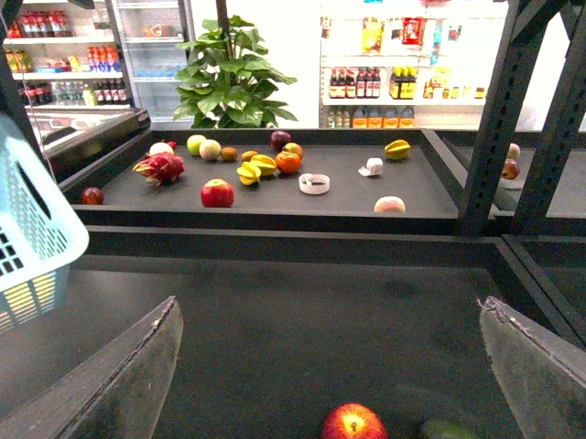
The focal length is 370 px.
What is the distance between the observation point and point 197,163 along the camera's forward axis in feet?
4.434

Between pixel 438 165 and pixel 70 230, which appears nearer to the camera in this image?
pixel 70 230

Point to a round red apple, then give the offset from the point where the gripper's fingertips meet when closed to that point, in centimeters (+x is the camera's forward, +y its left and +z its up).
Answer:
(354, 423), offset (33.6, -6.6, -21.9)

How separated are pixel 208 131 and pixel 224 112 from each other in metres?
0.694

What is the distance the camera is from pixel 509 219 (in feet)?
2.770

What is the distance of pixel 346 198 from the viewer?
1.089 m

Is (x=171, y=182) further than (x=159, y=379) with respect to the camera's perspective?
Yes

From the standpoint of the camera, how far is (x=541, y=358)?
7.6 centimetres

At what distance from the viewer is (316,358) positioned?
1.977ft

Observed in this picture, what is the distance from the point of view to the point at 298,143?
151.6 centimetres

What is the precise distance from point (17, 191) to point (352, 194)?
0.820 meters

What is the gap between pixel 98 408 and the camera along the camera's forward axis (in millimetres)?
64

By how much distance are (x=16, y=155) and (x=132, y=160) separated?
843mm

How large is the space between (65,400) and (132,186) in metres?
1.229

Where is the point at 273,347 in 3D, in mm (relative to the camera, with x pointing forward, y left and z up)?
(620, 34, -212)

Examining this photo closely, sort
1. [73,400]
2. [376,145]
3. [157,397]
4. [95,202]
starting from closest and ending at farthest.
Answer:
[73,400], [157,397], [95,202], [376,145]

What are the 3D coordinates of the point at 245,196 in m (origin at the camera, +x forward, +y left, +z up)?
(1.114, 0.145, 0.084)

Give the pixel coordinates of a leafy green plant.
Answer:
(233, 82)

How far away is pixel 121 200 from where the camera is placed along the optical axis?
109.5 cm
